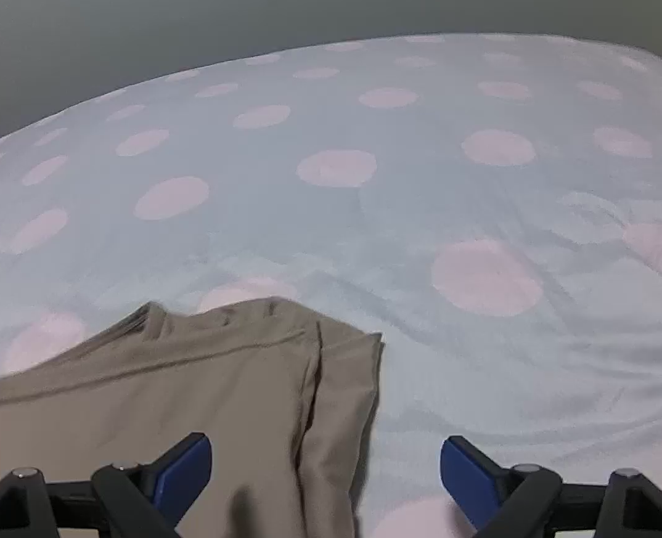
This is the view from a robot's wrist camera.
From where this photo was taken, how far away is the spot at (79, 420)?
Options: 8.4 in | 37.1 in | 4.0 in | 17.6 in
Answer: 8.4 in
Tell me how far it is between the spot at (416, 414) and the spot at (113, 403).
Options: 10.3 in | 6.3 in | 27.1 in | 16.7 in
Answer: 6.3 in
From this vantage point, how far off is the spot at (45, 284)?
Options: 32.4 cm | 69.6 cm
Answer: 32.4 cm
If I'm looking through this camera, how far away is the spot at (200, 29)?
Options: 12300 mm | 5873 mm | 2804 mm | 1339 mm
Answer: 1339 mm
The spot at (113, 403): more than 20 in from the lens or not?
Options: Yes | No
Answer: No
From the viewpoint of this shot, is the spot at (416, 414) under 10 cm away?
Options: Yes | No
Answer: No
